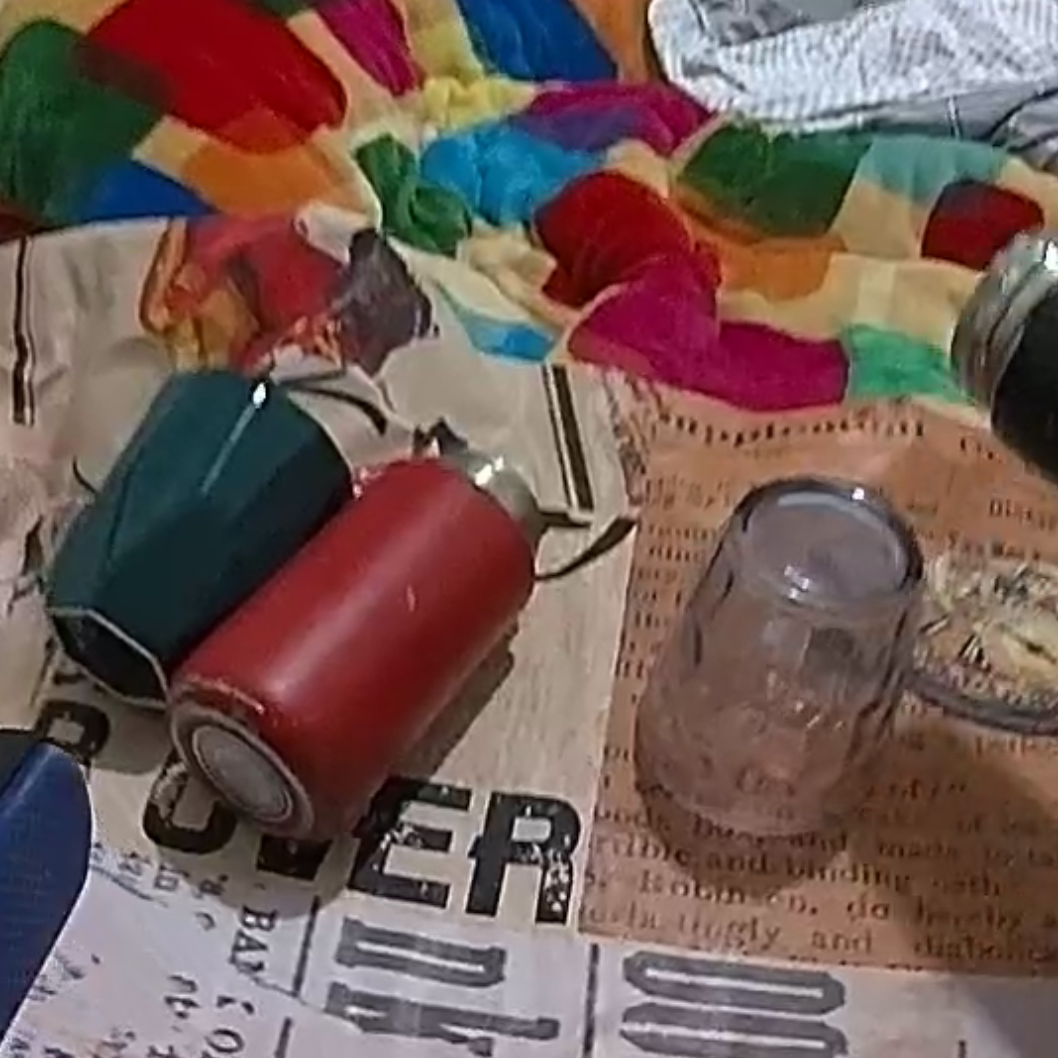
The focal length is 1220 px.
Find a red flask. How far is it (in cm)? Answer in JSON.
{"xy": [347, 654], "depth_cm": 30.1}
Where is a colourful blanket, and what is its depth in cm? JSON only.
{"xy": [280, 72], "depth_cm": 74.6}
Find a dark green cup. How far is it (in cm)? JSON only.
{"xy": [224, 474], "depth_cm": 33.3}
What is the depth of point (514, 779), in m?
0.34
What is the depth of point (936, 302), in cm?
75.4
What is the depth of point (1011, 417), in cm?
27.8
